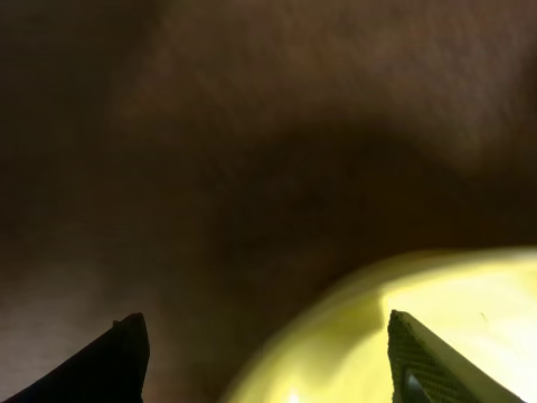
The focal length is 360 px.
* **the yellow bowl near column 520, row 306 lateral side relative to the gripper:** right
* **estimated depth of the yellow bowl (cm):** 10
